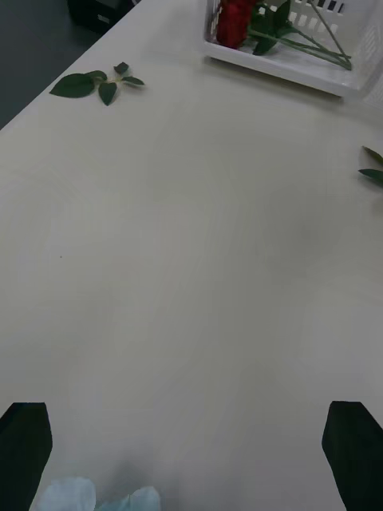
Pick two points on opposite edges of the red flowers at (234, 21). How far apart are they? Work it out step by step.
True span ~ 6.1 cm
Edge pixels: (218, 17), (248, 25)
Span in pixels = sqrt((248 - 218)**2 + (25 - 17)**2) = 31 px
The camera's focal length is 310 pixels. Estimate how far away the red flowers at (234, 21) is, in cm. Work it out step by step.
Depth = focal length * true span / span in pixels = 310 * 6.1 / 31 = 61.0 cm
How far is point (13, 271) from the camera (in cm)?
36.2
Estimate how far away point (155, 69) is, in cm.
60.4
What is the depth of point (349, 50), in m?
0.736
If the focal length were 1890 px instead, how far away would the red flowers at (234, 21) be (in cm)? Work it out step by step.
Depth = focal length * true span / span in pixels = 1890 * 6.1 / 31 = 371.9 cm
